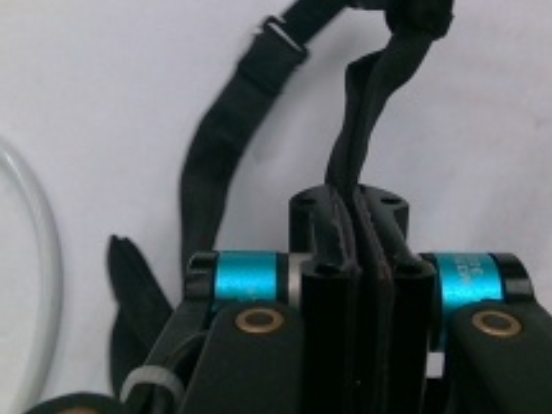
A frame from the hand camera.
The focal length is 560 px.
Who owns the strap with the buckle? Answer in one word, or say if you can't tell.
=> Can't tell from the photo.
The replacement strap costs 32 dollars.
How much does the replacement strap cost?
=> The replacement strap costs 32 dollars.
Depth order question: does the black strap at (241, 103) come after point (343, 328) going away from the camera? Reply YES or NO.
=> YES.
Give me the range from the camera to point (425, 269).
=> Approximately 7.9 centimetres.
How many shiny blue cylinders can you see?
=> There are two shiny blue cylinders.
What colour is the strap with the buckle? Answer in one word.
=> Black
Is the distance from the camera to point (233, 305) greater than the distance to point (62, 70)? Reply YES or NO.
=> NO.
